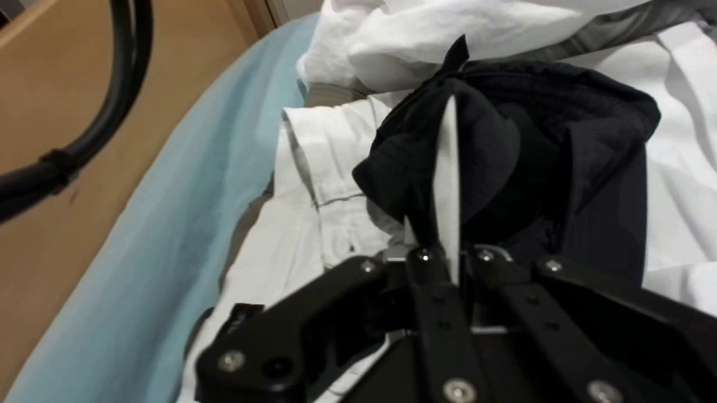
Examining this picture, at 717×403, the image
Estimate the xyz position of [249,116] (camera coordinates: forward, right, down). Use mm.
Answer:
(433, -117, -91)

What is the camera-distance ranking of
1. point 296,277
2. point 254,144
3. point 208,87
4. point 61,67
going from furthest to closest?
point 208,87 → point 254,144 → point 61,67 → point 296,277

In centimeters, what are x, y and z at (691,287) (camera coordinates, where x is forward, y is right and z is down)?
(22.0, 17.7, 4.5)

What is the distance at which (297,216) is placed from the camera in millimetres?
299

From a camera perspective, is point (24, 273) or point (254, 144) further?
point (254, 144)

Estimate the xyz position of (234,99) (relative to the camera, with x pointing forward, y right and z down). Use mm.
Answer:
(455, -140, -115)

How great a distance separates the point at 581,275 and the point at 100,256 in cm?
32.4

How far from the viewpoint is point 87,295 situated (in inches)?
11.27

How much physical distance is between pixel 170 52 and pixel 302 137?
229 mm

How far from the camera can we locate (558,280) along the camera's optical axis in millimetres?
116

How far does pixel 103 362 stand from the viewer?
10.28 inches

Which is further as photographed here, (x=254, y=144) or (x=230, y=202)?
(x=254, y=144)

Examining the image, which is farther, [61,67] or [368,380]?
[61,67]

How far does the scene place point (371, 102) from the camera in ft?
1.133

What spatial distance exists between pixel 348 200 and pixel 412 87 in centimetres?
13.5

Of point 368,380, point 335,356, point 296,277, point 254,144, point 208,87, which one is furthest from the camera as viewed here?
point 208,87

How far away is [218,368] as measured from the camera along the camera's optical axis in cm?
8.3

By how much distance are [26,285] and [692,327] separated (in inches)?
13.41

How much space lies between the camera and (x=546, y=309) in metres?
0.095

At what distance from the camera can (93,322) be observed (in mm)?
273

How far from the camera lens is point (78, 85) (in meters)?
0.325

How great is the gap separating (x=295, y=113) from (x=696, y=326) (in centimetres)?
28.6

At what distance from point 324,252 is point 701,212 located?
240 mm
